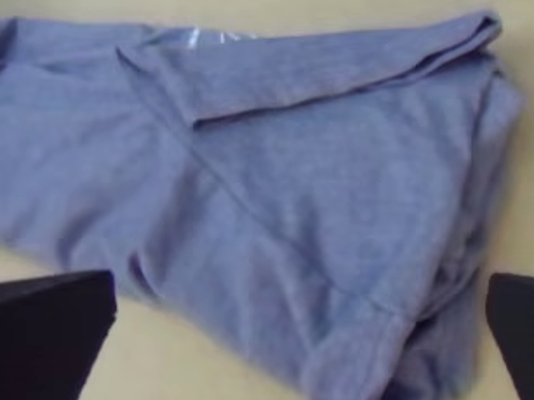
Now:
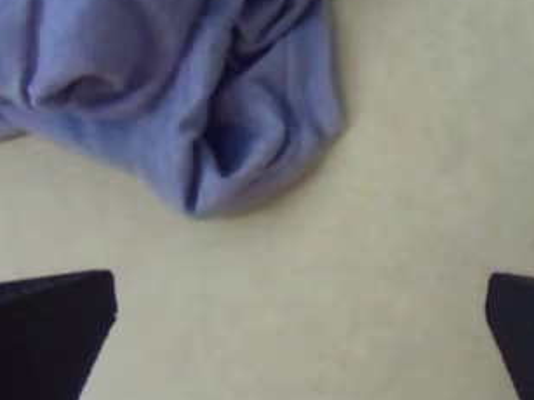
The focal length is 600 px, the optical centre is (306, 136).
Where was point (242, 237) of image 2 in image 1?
out of view
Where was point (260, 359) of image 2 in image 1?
out of view
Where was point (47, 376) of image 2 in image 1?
on the gripper
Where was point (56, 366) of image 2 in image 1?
on the gripper
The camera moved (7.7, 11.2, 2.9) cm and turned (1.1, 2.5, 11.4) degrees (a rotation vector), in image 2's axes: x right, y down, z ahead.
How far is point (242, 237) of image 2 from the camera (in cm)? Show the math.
Match in image 1: out of view, so can't triangulate
Depth ≈ 22.7 cm
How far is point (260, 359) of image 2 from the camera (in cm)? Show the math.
Match in image 1: out of view, so can't triangulate
Depth ≈ 20.7 cm
